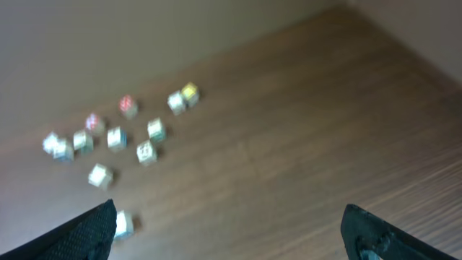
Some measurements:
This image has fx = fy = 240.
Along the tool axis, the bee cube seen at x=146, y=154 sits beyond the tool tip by 36.1 cm.
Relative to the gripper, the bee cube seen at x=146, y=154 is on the left.
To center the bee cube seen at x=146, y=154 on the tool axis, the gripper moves 17.8 cm to the left and 18.6 cm down.
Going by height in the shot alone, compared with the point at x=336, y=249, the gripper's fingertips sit higher.
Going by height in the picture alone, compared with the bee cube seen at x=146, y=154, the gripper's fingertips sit lower.
